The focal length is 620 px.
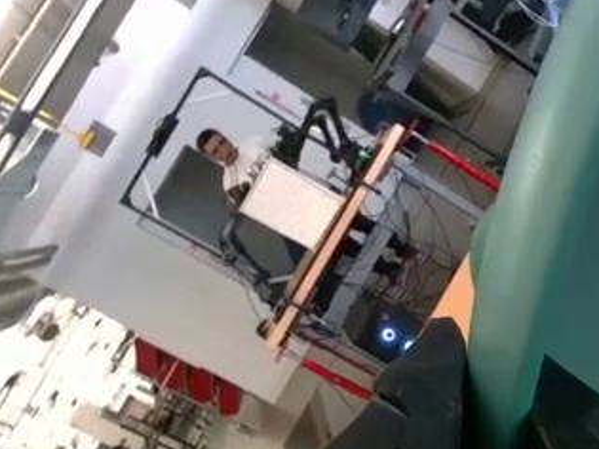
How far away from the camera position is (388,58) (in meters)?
3.260

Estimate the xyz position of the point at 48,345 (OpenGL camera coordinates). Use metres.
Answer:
(-1.950, -0.962, -5.171)

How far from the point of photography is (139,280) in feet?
17.824

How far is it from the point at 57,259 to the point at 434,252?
340.9 cm

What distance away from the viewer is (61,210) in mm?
5399

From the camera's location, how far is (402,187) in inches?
131.62

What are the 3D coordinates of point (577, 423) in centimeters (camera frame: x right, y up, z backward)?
(3.1, -2.2, -6.4)

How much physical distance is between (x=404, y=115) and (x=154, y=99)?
2519mm

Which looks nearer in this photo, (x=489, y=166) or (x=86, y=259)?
(x=489, y=166)

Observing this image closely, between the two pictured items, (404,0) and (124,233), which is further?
(124,233)

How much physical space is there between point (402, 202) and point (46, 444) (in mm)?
3474

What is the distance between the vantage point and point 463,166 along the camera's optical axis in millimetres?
3109

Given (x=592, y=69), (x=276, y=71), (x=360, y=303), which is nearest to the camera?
(x=592, y=69)

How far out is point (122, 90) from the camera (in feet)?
17.173

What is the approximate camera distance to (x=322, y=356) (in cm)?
307.5

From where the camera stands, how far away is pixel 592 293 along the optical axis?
0.388 ft

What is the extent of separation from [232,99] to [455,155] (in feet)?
4.359

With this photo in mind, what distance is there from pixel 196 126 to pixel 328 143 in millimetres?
779

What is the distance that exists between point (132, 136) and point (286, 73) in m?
1.343

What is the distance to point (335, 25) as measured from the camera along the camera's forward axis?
3.301m

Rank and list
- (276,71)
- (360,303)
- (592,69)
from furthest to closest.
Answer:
(276,71) → (360,303) → (592,69)

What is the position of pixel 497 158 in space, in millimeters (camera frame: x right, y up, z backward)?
(1105, 368, -3332)
